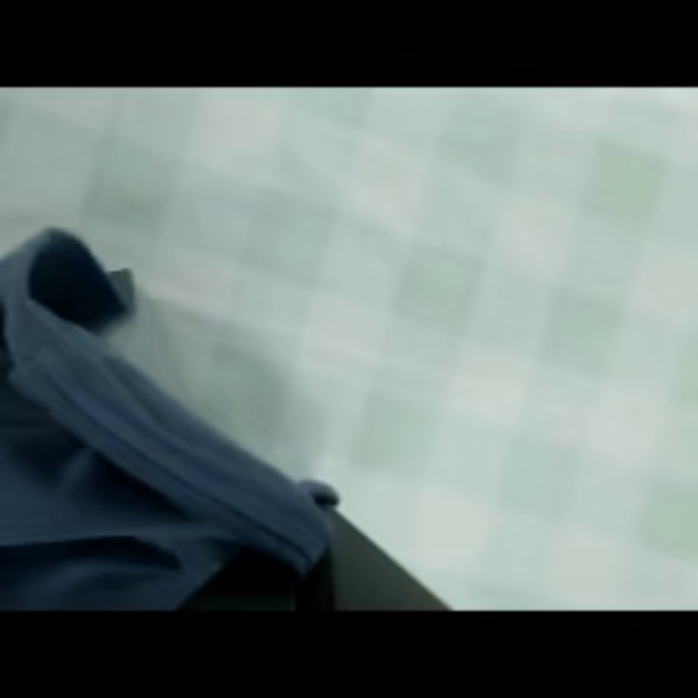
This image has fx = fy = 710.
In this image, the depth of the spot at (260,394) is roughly 36.3 cm.
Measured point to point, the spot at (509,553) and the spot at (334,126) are 24.3 cm apart.
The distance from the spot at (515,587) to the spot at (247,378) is 18.4 cm.
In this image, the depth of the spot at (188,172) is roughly 35.5 cm.
